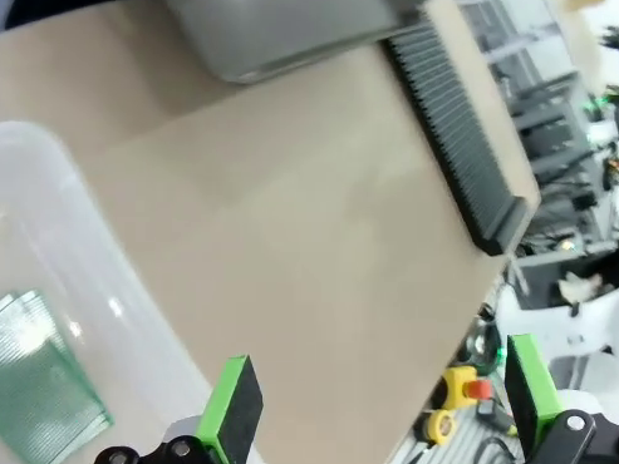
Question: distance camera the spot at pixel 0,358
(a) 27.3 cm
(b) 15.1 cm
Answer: a

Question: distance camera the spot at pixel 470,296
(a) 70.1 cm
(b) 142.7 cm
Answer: a

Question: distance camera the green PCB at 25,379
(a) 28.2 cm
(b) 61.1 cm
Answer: a

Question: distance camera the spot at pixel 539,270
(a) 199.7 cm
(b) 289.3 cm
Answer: b

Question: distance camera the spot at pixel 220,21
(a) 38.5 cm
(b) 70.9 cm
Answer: a

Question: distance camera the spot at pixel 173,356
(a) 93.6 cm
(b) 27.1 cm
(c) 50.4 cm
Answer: b

